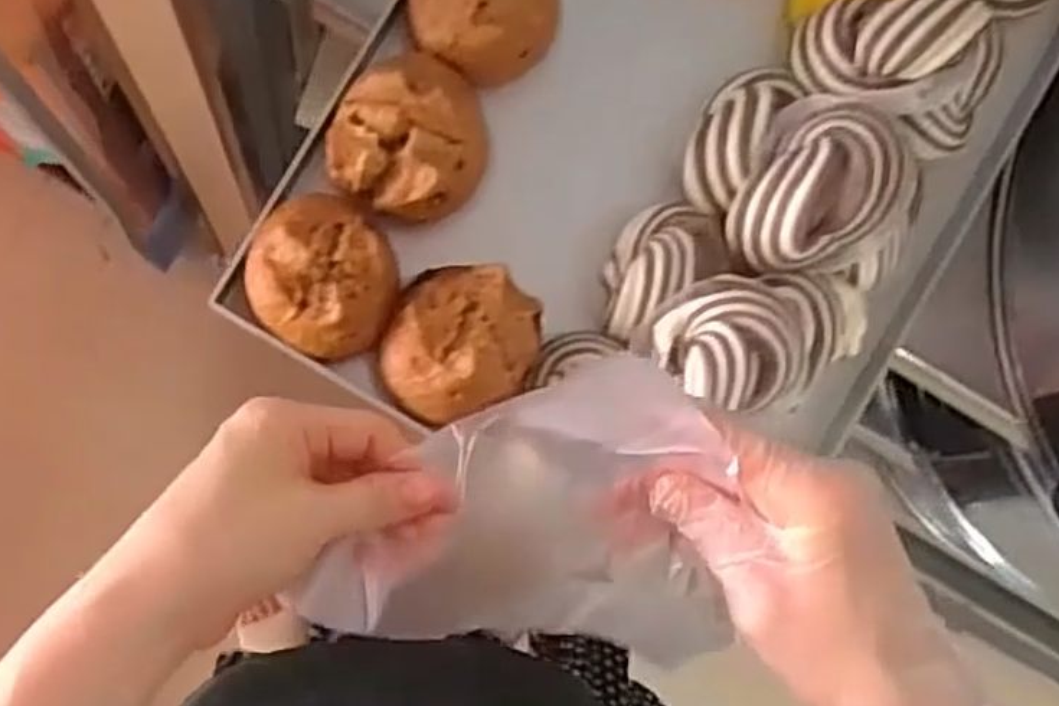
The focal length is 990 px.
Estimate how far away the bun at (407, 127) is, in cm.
54.9
